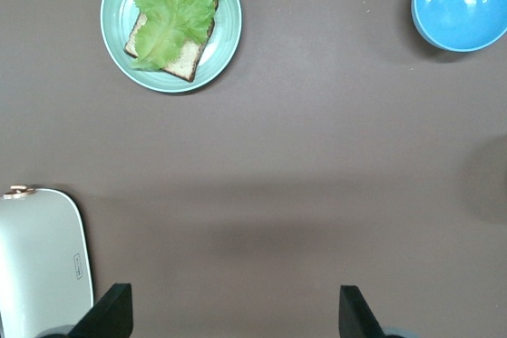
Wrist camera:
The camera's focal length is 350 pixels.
How far do the fingertips need to slide left or right to match up with the toaster? Round it. Answer in a sentence.
The lateral move that lines the hand up with the toaster is 27 cm left.
Checking: how far is the toaster from my camera right now? Round it. Answer in a sentence.
The range from the camera to the toaster is 42 cm.
